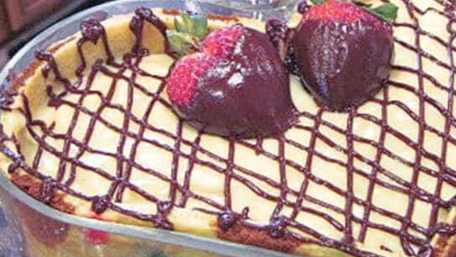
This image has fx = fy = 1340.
The chocolate-covered strawberry at (233, 85) is at a depth of 512 millimetres.
From the image, the width of the chocolate-covered strawberry at (233, 85) is estimated at 47 millimetres.
